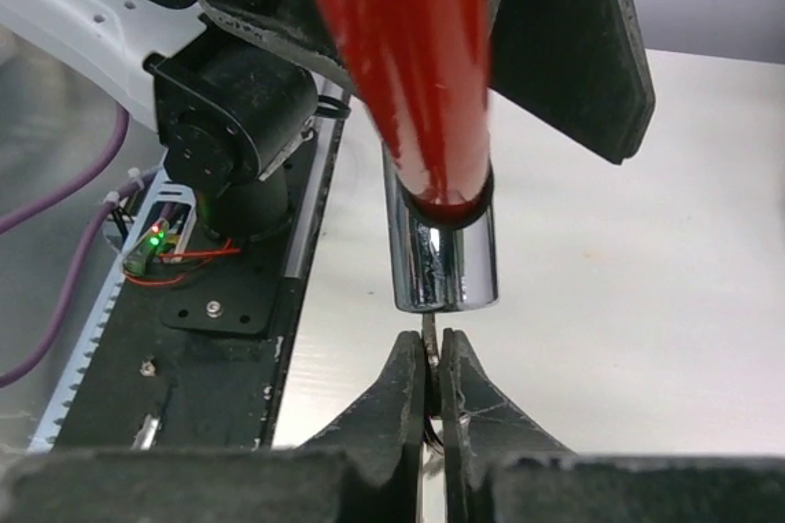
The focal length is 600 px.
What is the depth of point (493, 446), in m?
0.078
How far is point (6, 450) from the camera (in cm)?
33.2
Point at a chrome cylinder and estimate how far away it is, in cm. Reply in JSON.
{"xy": [442, 258], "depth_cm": 12.9}
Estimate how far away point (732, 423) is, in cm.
38.2
